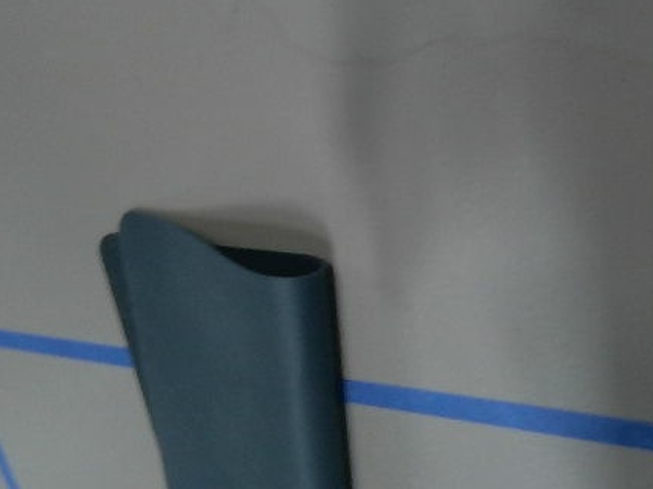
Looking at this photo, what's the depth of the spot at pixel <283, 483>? The z-distance from the camera to the spot at pixel <283, 483> is 25.5 centimeters.
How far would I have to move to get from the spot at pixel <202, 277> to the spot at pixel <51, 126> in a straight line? Going straight from the spot at pixel <202, 277> to the spot at pixel <51, 126> covers 8.1 centimeters.
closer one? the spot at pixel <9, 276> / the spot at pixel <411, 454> Between the spot at pixel <9, 276> and the spot at pixel <411, 454>, the one closer to the camera is the spot at pixel <411, 454>.
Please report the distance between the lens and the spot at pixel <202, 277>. Seen from the camera, the spot at pixel <202, 277> lies at a depth of 24.0 centimeters.
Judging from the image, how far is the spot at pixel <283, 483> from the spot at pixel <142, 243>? The estimated distance from the spot at pixel <142, 243> to the spot at pixel <283, 483> is 10.0 centimeters.
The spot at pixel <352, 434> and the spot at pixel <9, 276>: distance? The spot at pixel <352, 434> and the spot at pixel <9, 276> sit about 16.7 centimeters from each other.
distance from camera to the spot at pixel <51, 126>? The spot at pixel <51, 126> has a depth from the camera of 26.3 centimeters.
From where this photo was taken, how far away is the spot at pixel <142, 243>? The range from the camera to the spot at pixel <142, 243> is 25.7 centimeters.
